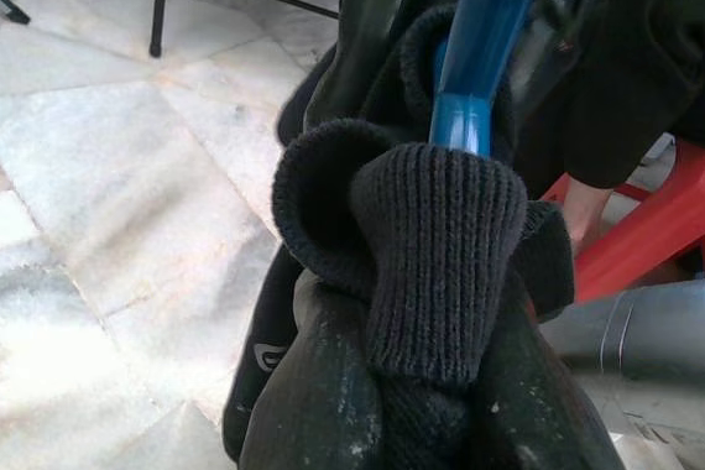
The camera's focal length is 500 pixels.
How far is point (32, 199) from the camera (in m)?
0.819
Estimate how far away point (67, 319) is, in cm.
73.5
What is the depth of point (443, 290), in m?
0.060
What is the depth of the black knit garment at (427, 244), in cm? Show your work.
Real size ~ 2.8 cm
Edge pixels: (395, 375), (451, 150)
Size in pixels = sqrt((451 - 395)**2 + (375 - 150)**2) = 232 px
Distance = focal length * real size / size in pixels = 500 * 2.8 / 232 = 6.0 cm
